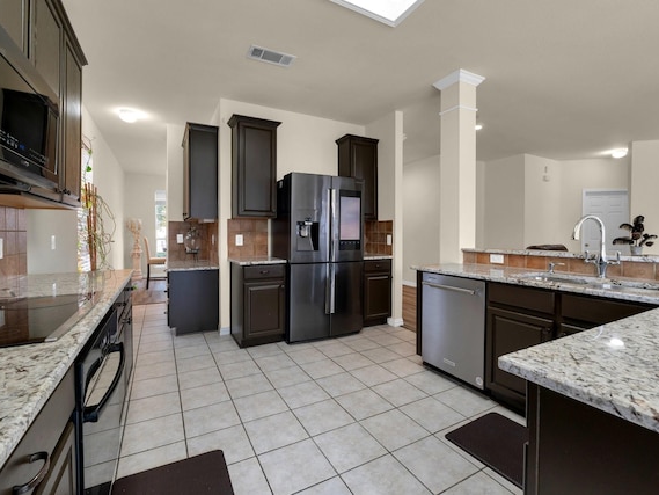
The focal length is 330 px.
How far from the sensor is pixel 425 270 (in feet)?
9.27

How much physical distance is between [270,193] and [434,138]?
3.17m

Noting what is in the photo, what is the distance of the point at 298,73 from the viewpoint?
3.21 meters

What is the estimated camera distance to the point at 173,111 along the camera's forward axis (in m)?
4.23

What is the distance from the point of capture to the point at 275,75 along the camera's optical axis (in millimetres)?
3261

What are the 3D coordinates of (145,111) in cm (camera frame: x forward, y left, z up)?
(422, 231, 170)

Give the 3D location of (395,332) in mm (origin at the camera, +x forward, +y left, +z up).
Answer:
(4004, -796, -1014)

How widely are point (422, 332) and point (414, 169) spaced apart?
5258 millimetres

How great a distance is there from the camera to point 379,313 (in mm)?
4205

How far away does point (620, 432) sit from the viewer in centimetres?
65

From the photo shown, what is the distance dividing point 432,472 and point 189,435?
1.38m

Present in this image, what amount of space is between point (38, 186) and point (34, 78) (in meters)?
0.43

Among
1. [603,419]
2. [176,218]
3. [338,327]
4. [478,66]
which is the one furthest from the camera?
[176,218]

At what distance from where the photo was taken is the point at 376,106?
3993 mm

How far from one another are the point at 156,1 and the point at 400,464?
3186 mm

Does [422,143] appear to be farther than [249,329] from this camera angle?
Yes

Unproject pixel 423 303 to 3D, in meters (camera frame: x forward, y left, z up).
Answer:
(2.90, -0.82, -0.48)

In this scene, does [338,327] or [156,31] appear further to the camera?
[338,327]

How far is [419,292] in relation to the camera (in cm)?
295

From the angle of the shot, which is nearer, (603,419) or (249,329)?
(603,419)

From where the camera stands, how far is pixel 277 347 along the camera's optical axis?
349 centimetres

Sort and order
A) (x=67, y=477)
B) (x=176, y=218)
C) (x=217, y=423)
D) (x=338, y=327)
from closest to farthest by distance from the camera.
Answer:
(x=67, y=477), (x=217, y=423), (x=338, y=327), (x=176, y=218)

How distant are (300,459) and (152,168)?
309 inches
